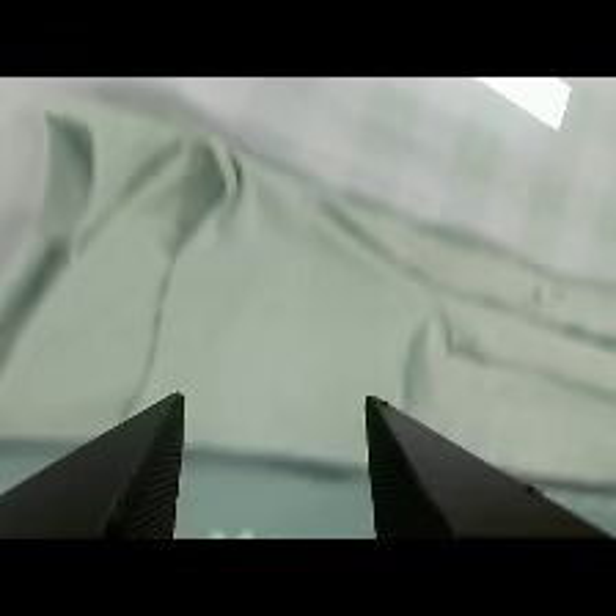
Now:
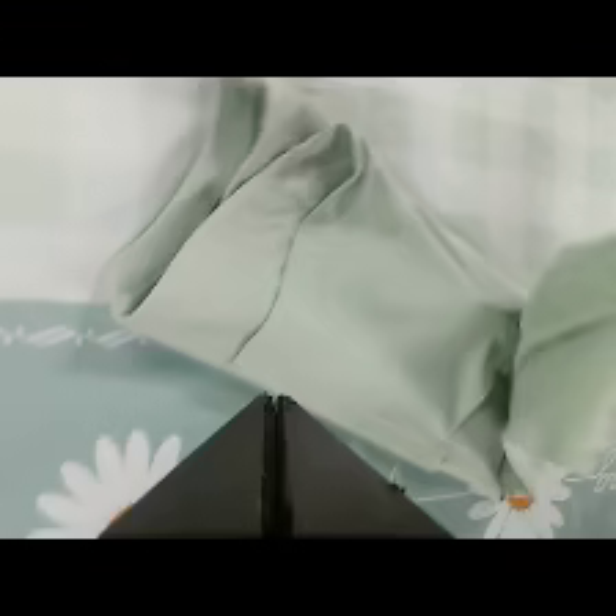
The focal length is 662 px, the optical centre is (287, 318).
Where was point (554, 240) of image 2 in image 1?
out of view
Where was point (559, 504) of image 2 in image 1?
out of view
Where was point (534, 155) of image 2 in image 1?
out of view
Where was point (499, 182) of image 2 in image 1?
[609, 364]
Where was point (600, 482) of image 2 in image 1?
out of view
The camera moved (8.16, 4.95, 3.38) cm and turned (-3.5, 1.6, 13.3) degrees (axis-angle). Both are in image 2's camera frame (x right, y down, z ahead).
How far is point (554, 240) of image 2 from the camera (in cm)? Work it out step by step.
In image 1: out of view, so can't triangulate
Estimated depth ≈ 54.1 cm
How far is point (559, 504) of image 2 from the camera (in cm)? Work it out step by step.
In image 1: out of view, so can't triangulate
Estimated depth ≈ 54.2 cm
